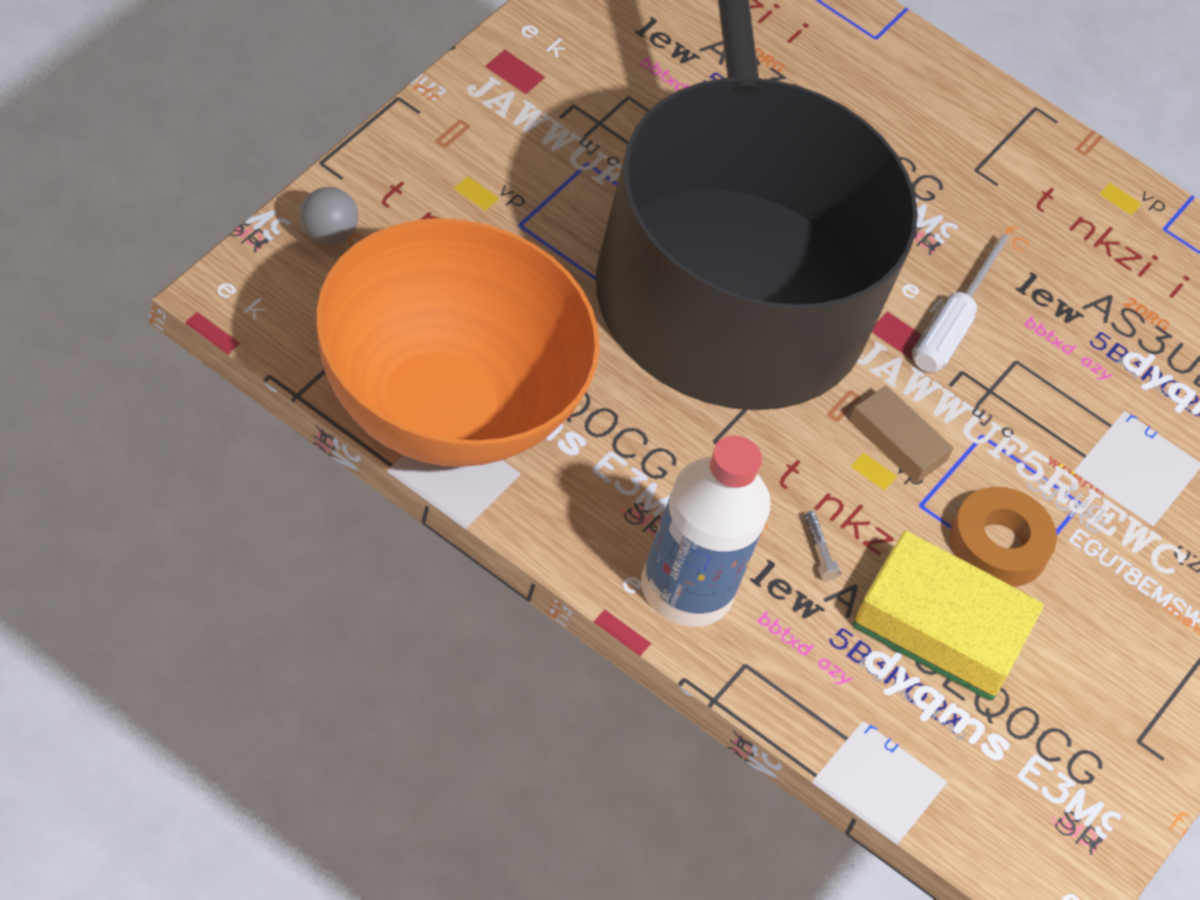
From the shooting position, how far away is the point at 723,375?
6.816 ft

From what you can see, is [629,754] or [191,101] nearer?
[629,754]

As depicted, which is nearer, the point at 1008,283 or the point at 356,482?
the point at 1008,283

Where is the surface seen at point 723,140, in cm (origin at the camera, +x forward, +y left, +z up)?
(217.3, -8.6, 21.5)

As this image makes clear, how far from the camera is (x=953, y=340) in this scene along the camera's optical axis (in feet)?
7.07

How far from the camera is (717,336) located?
2.05 metres

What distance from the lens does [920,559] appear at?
6.621ft

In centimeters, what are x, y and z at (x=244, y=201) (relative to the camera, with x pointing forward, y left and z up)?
(291.8, 33.1, 23.1)

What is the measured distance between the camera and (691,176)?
219.6cm

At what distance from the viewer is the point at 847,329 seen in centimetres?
206.4

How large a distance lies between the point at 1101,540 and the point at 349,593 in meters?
0.81

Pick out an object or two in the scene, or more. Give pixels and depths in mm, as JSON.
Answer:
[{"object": "bolt", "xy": [827, 564], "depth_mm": 2029}]

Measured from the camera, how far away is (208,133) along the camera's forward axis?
295.8 cm

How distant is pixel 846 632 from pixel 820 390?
0.19 m

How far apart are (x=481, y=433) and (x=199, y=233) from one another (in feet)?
2.97

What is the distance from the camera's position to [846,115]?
213.1 centimetres

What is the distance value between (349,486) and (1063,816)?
3.143ft
